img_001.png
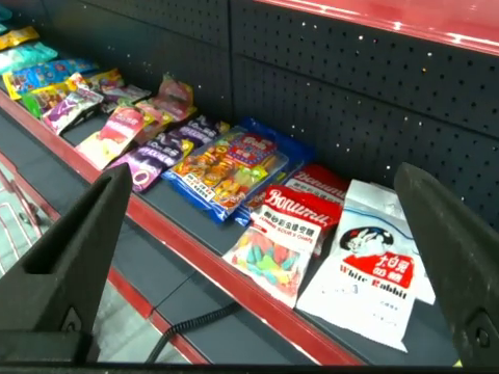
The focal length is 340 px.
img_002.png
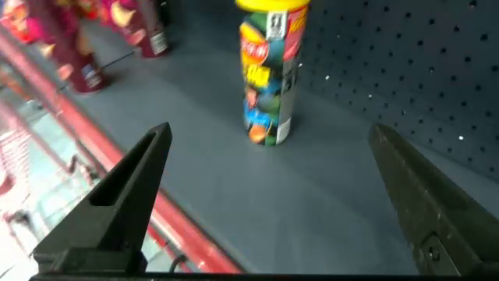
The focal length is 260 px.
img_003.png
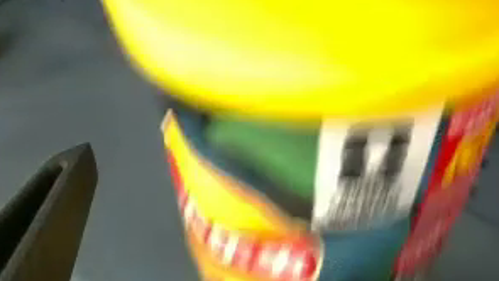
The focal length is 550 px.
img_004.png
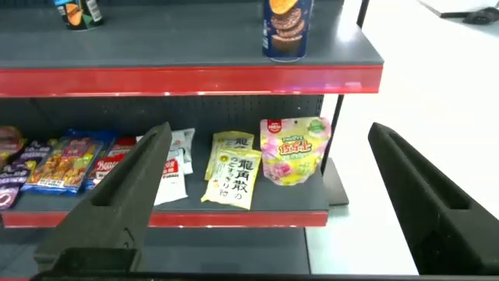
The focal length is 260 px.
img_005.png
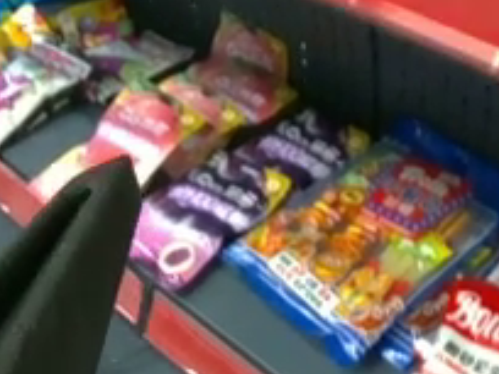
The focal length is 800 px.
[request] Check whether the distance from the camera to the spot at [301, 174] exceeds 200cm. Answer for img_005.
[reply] no
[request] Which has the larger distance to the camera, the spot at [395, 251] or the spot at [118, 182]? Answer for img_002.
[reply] spot at [395, 251]
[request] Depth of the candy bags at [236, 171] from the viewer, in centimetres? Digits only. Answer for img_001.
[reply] 61.4
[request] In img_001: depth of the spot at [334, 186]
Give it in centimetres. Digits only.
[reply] 61.3
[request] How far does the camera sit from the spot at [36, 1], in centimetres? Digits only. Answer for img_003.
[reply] 43.1
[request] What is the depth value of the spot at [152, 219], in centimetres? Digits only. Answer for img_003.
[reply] 29.5
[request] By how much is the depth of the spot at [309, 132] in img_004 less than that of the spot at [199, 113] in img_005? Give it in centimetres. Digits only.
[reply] 20.4
